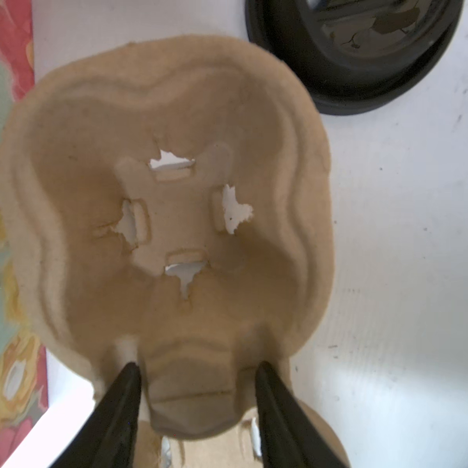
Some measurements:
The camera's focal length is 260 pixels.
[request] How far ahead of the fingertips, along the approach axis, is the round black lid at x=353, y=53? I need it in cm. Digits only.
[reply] 5.9
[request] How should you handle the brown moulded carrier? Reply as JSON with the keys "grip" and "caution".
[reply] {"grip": "gentle", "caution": "avoid crushing or tearing the cardboard"}
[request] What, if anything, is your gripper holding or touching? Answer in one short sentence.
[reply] The gripper's fingers are on either side of the narrow part of the brown moulded cardboard carrier and appear to be gripping it.
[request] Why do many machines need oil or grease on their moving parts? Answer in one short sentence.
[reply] Lubrication reduces friction and wear between parts that rub together.
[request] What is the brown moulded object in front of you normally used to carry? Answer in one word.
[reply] Drinks
